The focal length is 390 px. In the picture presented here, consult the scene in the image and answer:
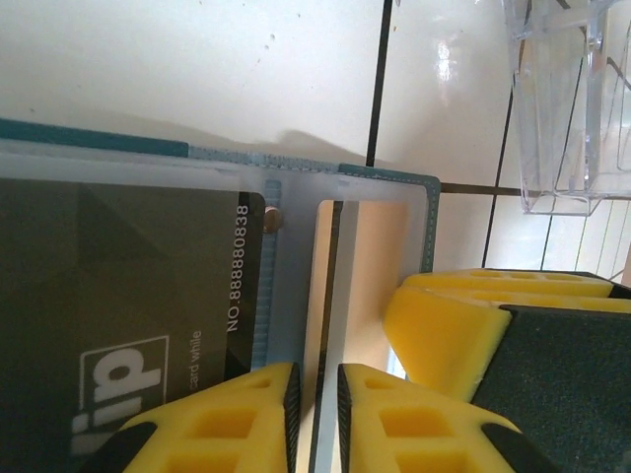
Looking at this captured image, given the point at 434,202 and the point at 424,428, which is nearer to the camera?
the point at 424,428

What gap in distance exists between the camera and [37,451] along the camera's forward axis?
6.2 centimetres

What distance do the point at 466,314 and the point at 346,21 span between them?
3.26 inches

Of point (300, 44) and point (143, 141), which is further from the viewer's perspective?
point (300, 44)

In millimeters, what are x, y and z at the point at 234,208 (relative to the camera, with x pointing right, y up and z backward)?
(-16, 6, -79)

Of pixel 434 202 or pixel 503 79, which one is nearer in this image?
pixel 434 202

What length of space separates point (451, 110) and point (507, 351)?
0.096 m

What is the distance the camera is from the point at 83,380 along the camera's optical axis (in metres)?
0.064

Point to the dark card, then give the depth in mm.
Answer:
(119, 297), 66 mm

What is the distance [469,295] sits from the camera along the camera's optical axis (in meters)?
0.108

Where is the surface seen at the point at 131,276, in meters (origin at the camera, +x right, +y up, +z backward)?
(-0.031, -0.006, -0.067)

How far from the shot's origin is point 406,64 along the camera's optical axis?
125 millimetres

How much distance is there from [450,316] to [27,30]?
4.09 inches

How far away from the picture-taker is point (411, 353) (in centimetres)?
11.2

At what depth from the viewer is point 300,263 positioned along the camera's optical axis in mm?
94

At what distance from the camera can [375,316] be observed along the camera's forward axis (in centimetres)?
12.2

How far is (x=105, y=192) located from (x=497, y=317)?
0.084 metres

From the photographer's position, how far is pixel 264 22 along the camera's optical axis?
8.8 centimetres
